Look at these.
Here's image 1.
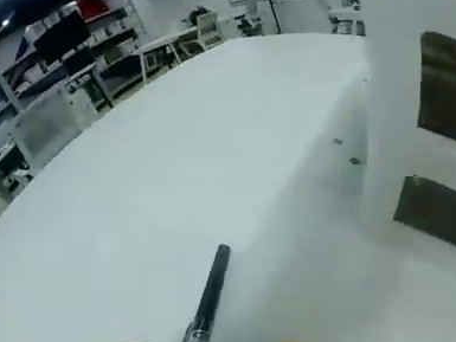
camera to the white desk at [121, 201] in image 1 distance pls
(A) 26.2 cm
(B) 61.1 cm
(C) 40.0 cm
(A)
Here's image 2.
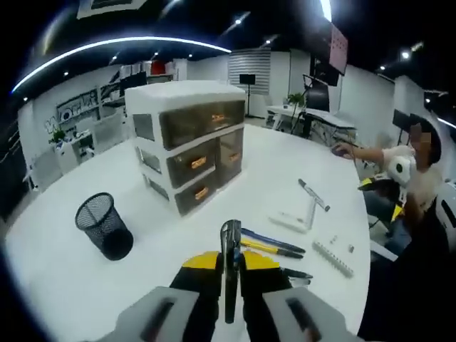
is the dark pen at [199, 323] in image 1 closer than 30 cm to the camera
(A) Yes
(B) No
(A)
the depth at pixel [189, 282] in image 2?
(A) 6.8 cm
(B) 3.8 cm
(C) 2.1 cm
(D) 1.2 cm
(A)
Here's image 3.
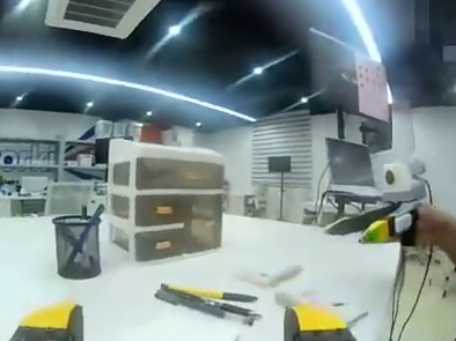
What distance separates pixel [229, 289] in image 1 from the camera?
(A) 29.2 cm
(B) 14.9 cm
(B)
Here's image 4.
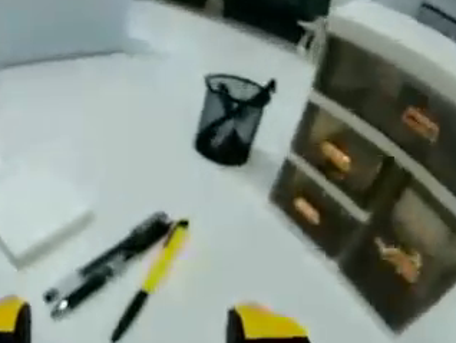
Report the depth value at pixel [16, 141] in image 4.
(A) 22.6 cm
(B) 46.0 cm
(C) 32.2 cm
(C)
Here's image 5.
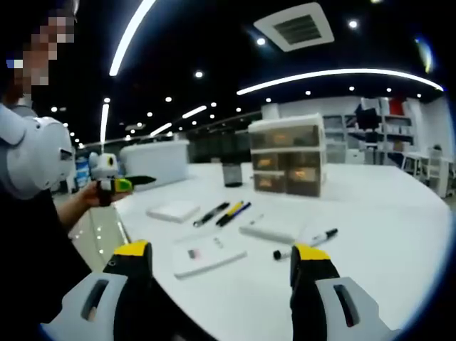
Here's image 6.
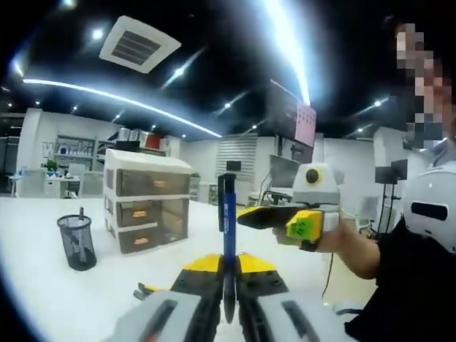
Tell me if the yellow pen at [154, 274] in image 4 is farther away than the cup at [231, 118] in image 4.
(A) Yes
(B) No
(B)
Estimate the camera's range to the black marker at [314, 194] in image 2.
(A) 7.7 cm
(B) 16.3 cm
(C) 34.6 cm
(C)
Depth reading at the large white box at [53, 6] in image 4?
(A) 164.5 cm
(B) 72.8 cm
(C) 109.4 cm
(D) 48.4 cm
(D)
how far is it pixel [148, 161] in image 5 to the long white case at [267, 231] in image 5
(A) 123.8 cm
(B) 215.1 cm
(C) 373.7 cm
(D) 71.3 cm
(D)
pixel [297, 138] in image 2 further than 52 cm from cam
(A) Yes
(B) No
(A)
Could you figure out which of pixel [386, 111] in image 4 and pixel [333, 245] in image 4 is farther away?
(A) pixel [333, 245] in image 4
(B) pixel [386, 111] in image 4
(A)
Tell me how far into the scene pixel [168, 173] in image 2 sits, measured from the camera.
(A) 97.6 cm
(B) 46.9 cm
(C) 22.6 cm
(C)
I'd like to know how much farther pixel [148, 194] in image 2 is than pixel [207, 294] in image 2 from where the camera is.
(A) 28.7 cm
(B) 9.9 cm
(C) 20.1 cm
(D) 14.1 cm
(A)
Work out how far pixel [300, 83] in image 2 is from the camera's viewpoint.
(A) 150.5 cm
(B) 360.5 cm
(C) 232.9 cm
(B)
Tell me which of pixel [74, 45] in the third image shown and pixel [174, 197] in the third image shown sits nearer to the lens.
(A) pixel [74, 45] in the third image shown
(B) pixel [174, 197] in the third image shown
(B)
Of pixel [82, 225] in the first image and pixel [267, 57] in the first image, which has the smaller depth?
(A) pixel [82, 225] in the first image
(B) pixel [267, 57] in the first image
(A)
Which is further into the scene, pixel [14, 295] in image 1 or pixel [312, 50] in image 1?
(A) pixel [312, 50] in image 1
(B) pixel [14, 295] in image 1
(A)
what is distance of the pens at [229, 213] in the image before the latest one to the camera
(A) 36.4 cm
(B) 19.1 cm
(A)
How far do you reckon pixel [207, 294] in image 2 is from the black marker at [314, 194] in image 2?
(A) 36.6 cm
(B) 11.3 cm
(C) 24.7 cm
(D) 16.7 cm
(A)
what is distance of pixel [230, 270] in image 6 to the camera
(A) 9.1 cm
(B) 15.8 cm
(A)
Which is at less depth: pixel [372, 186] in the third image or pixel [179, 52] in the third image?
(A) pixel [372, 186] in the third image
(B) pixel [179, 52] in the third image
(A)
